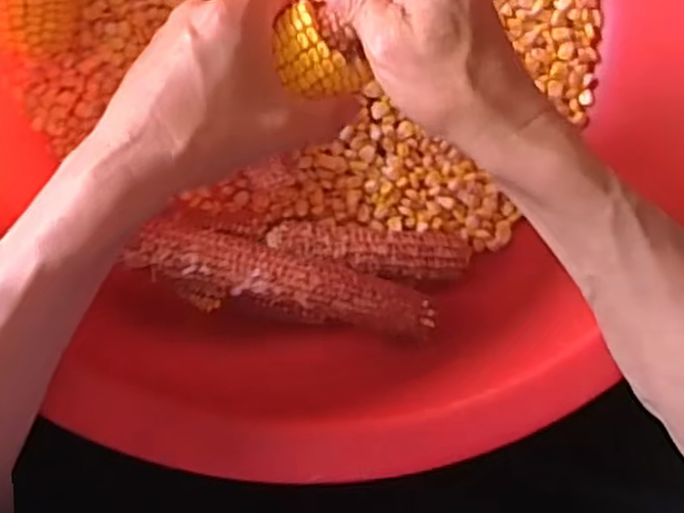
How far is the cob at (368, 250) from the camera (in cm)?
47.3
